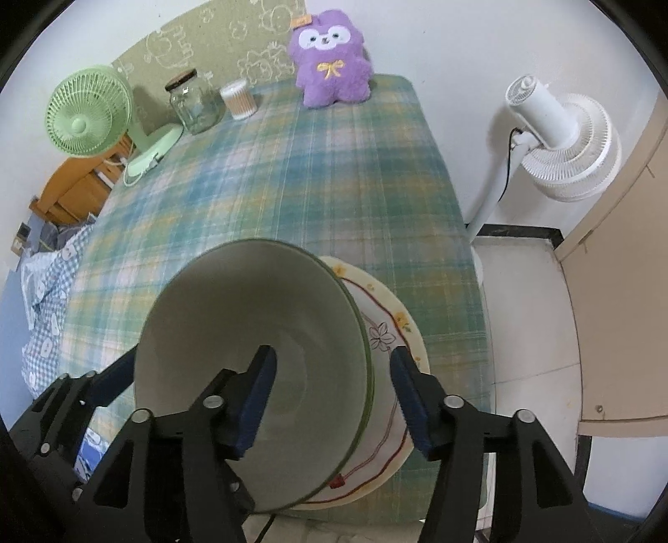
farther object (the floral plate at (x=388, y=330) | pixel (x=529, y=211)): pixel (x=529, y=211)
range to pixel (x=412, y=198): 272 mm
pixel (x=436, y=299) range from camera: 225 mm
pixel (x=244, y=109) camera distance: 391 mm
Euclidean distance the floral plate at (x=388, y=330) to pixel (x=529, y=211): 1068 mm
